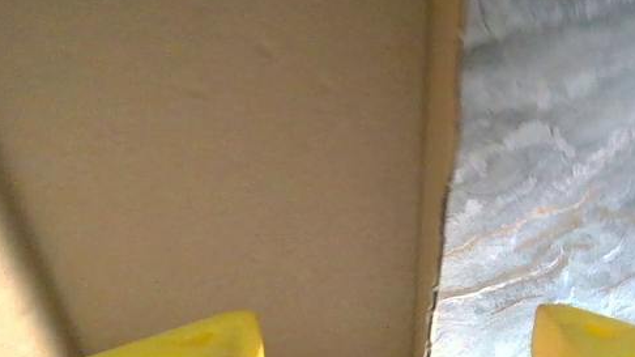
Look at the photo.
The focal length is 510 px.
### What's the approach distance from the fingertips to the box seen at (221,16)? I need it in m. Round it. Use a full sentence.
The gripper's remaining advance to be level with the box seen at (221,16) is 0.06 m.

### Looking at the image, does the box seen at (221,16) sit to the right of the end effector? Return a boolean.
False

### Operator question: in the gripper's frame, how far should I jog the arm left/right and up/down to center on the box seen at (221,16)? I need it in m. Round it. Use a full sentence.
The sideways and vertical offset from the gripper's axis to the box seen at (221,16) is 0.04 m to the left and 0.04 m up.

